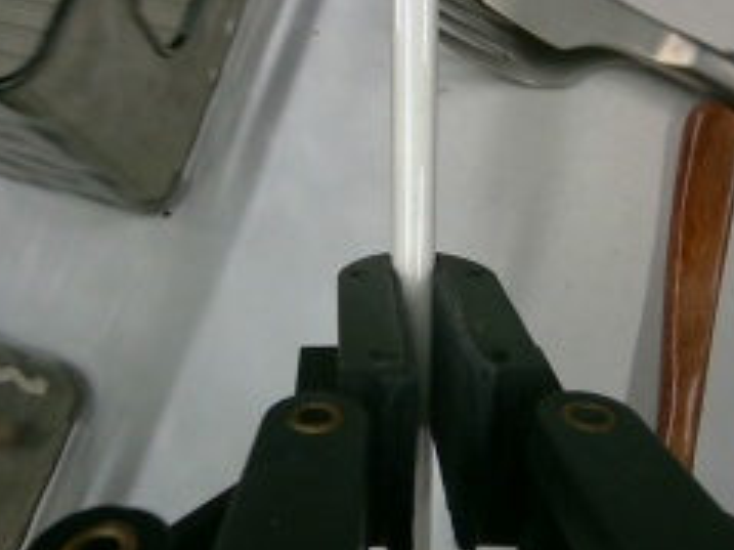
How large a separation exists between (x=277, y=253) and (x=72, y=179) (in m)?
0.060

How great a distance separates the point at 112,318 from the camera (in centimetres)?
19.1

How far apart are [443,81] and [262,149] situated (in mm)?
58

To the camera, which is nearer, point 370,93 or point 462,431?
point 462,431

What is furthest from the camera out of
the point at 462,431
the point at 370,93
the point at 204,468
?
the point at 370,93

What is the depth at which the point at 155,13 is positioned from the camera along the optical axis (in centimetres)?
15.8

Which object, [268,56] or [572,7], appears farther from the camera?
[268,56]

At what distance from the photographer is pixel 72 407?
179 millimetres

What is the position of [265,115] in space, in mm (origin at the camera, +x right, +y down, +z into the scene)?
(-31, -49, 202)

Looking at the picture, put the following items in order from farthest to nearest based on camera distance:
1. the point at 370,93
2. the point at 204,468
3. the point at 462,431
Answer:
the point at 370,93 → the point at 204,468 → the point at 462,431

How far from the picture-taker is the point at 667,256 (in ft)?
0.589

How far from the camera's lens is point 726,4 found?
197 millimetres

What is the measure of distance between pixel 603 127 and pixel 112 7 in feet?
0.439

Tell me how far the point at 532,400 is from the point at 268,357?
12.0 cm

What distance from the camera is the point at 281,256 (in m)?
0.191

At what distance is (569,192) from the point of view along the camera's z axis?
0.615 ft

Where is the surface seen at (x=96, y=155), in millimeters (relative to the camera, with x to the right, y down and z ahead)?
(-65, -29, 156)

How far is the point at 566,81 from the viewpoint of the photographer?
0.195m

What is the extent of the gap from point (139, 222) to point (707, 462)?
0.168 m

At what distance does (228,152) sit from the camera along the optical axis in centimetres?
20.0

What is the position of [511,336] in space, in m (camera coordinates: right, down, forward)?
(0.017, 0.007, 0.079)

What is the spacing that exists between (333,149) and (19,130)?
85 millimetres

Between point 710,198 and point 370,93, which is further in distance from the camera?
point 370,93
